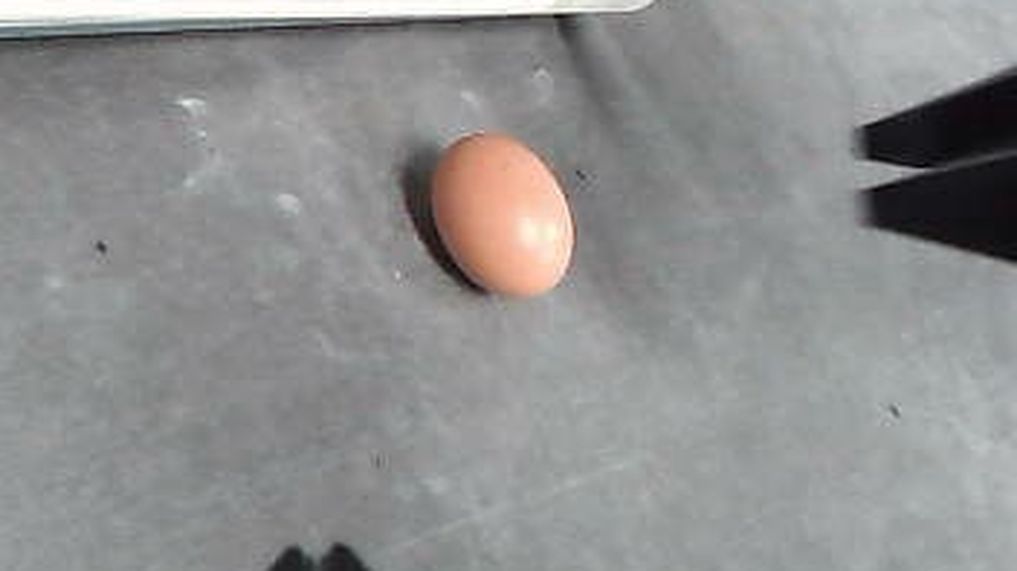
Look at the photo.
[request] narrower than 3cm, the egg near <502, 207>? Yes or no?
[reply] No
[request] I want to know how far the egg near <502, 207> is from the camera. Give it in cm. Round it. Digits only.
[reply] 44
